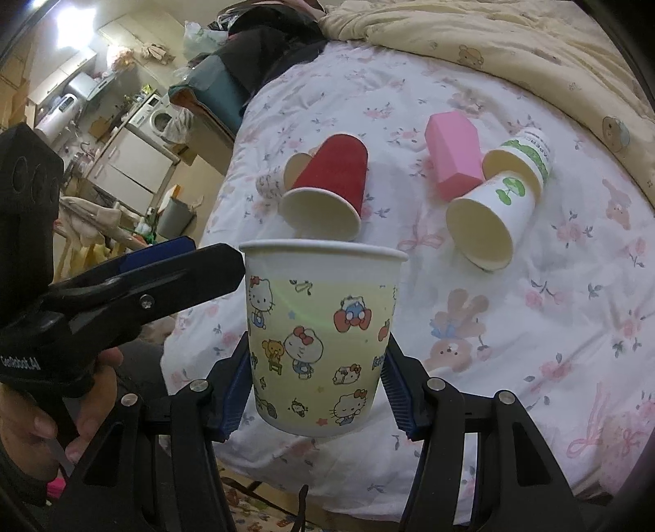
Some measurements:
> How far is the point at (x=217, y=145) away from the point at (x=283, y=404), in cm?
96.6 cm
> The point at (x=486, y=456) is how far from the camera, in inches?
1.8 in
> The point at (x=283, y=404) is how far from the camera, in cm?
8.2 cm
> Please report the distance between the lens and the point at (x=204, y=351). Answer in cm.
28.7 cm
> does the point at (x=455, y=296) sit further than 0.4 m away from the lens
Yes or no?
No
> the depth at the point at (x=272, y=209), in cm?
36.0 cm
